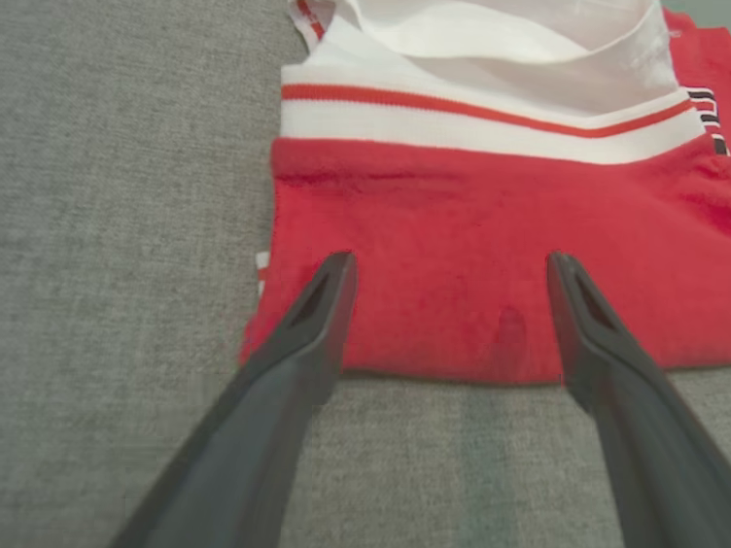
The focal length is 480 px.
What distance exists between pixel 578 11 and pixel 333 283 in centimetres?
11.7

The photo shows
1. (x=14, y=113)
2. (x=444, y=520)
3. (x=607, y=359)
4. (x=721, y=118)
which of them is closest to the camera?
(x=607, y=359)

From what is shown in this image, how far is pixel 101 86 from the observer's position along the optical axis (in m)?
0.14

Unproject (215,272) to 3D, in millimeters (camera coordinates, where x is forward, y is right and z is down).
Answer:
(120, -36, -1)

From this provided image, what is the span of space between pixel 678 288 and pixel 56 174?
174 mm

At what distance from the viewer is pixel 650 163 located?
5.90 inches

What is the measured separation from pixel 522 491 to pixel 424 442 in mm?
27

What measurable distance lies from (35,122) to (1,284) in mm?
46

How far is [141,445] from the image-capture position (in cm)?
10.1

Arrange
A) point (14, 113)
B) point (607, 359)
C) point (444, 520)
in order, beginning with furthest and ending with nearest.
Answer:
1. point (14, 113)
2. point (444, 520)
3. point (607, 359)

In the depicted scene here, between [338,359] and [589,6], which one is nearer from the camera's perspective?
[338,359]

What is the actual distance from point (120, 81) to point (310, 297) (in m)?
0.10

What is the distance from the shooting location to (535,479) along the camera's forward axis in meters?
0.12

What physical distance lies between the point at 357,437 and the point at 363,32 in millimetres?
107

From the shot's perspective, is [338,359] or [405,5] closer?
[338,359]

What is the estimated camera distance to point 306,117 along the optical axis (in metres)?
0.11

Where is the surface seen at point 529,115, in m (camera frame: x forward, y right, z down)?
(0.133, 0.049, -0.047)

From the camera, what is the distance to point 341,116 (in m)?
0.11

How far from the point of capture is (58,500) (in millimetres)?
95

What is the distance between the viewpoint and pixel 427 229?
11.9 cm

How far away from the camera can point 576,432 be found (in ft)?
0.40

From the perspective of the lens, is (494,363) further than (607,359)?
Yes

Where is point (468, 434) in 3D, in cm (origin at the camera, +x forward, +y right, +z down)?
(11.6, 2.5, 3.9)
